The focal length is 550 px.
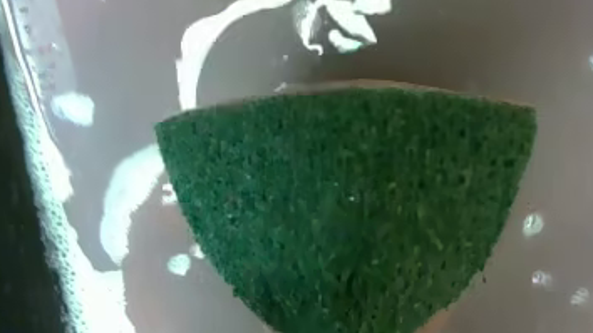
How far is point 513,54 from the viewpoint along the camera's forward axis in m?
0.135

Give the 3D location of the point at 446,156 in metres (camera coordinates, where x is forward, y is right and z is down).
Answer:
(0.080, 0.023, -0.001)

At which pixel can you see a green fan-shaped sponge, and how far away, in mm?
[350,208], 78 mm

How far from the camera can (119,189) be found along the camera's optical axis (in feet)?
0.518

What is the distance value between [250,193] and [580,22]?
0.100m

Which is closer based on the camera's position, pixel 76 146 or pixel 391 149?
pixel 391 149

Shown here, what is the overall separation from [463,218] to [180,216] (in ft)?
0.315

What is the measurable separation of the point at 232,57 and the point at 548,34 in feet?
0.267

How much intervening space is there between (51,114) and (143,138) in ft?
0.085

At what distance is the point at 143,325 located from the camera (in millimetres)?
166

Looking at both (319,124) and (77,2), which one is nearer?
(319,124)

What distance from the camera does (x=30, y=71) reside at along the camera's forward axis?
0.153m

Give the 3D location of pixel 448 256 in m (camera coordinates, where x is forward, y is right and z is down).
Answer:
(0.081, 0.023, 0.014)

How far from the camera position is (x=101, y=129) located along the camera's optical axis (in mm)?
155

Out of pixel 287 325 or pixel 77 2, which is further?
pixel 77 2

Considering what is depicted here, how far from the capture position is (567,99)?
0.443 feet

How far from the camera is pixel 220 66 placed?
147 millimetres

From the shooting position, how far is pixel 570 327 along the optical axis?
0.485ft
